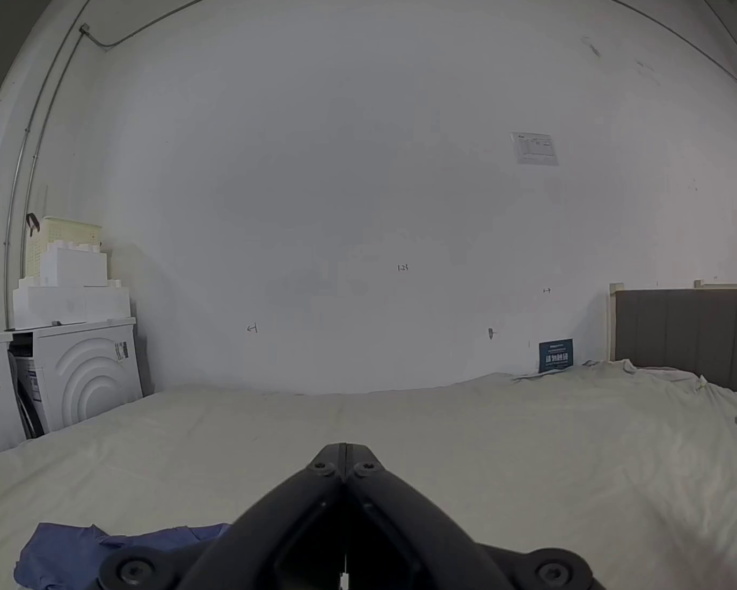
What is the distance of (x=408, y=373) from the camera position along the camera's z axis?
118.0 centimetres

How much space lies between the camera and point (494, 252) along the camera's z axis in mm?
1175

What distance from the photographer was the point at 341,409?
912mm

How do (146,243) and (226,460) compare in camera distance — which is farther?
(146,243)

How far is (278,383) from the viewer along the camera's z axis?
3.973 feet

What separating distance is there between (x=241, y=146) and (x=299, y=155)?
30.0 cm

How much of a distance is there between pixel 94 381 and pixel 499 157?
6.330 feet

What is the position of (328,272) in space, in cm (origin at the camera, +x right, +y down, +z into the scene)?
(-15.8, -9.1, 121.0)

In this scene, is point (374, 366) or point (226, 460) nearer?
point (226, 460)

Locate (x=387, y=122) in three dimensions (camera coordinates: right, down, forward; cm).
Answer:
(9.4, -75.6, 120.5)

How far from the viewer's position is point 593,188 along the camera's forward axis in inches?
45.08

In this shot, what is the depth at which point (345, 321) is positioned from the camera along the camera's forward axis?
1.202 meters

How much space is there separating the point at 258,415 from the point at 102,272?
992 mm

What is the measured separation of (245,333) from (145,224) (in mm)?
828

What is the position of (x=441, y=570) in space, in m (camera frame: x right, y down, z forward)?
(0.016, 0.055, 0.043)

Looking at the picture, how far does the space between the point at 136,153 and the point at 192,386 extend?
135.6cm

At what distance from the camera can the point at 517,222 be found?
117.0 cm

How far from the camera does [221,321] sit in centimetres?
123.6

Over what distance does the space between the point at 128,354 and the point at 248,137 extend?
1150 millimetres

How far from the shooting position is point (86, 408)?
762 mm
